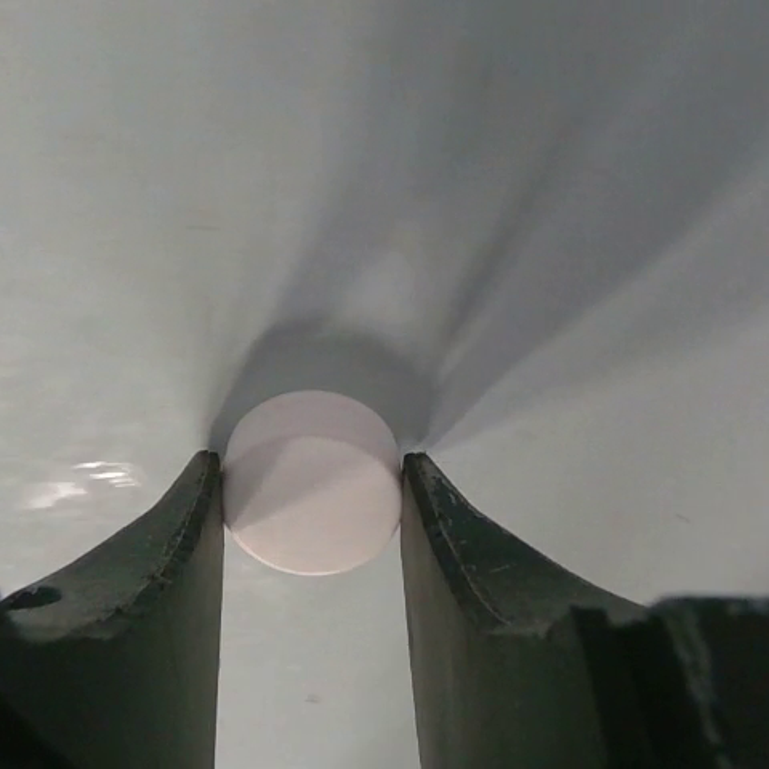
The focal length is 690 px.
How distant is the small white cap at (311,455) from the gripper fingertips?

Distance is 0.016 m.

